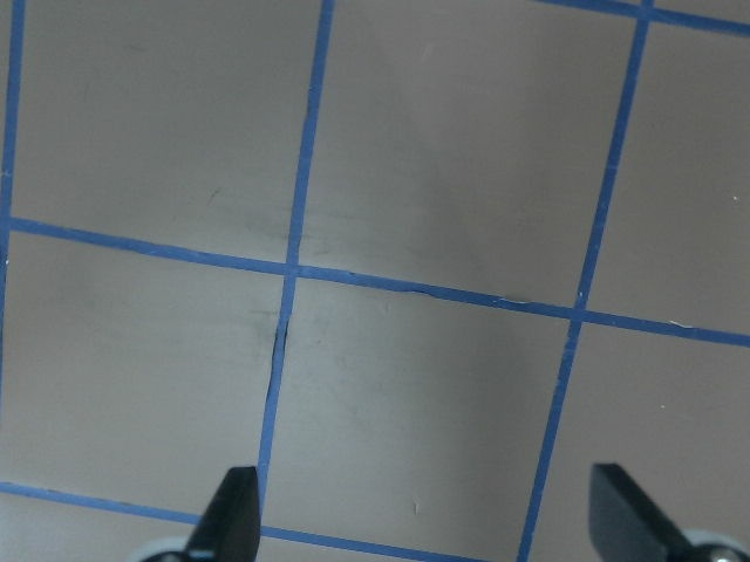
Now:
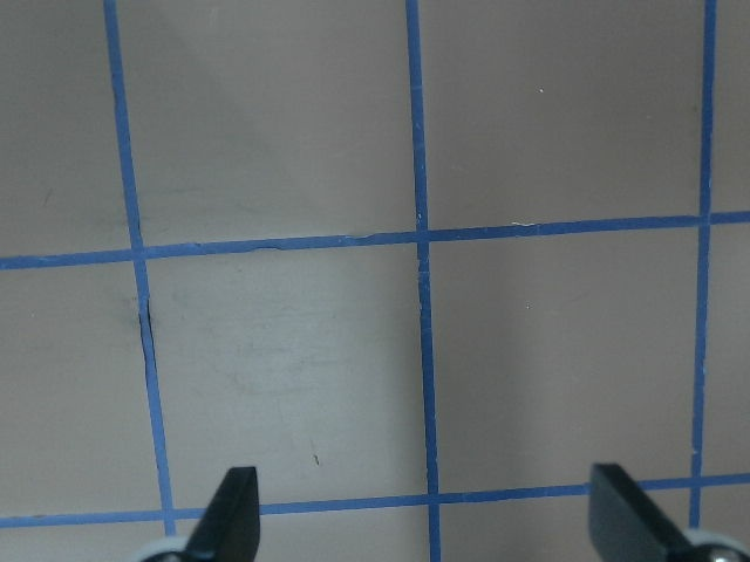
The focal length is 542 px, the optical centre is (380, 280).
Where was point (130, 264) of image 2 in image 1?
[280, 278]
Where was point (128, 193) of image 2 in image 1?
[296, 208]
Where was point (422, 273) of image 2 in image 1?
[568, 350]
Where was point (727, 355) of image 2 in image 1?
out of view
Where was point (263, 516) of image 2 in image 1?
[347, 551]
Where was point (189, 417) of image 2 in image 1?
[299, 440]
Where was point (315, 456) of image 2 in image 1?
[414, 504]
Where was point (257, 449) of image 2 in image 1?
[359, 486]
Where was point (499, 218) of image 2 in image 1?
[659, 314]
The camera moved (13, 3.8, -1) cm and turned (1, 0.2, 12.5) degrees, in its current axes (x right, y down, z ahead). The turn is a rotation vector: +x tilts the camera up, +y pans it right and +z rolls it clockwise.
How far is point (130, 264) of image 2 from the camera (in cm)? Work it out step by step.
Match in image 1: (280, 278)
Lens distortion: small
With the camera's turn undone = (280, 278) rotated by (-1, -0.2, -12.5) degrees = (281, 309)
Parallax in x = 281 − 130 = 151 px
Pixels from centre = 281 − 380 = -99 px
Depth = (focal length × move right − pixels from centre × move ahead) ÷ parallax = (542 × 13 − (-99) × (-1)) ÷ 151 = (7046 − 99) ÷ 151 = 6947 ÷ 151 = 46.0 cm
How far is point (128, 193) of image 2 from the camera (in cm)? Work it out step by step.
Match in image 1: (296, 208)
Lens distortion: small
With the camera's turn undone = (296, 208) rotated by (-1, -0.2, -12.5) degrees = (282, 238)
Parallax in x = 282 − 128 = 154 px
Pixels from centre = 282 − 380 = -98 px
Depth = (focal length × move right − pixels from centre × move ahead) ÷ parallax = (542 × 13 − (-98) × (-1)) ÷ 154 = (7046 − 98) ÷ 154 = 6948 ÷ 154 = 45.1 cm
